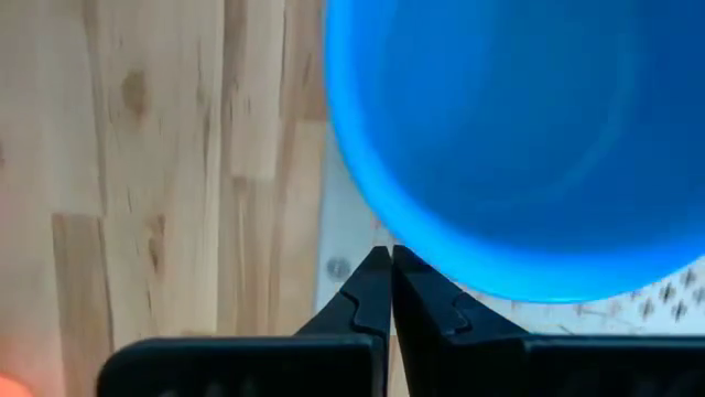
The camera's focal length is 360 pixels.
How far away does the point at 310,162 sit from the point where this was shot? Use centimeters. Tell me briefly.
Depth: 28.6 centimeters.

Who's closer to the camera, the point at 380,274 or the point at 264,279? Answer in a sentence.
The point at 380,274 sits closer.

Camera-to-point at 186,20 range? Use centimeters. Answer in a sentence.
Its depth is about 25.7 centimeters.

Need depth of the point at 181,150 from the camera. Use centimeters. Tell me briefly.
Estimated at 27.7 centimeters.

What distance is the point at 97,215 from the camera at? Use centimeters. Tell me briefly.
Somewhere near 28.3 centimeters.

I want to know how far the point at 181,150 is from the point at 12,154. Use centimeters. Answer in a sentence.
My estimate is 12.5 centimeters.

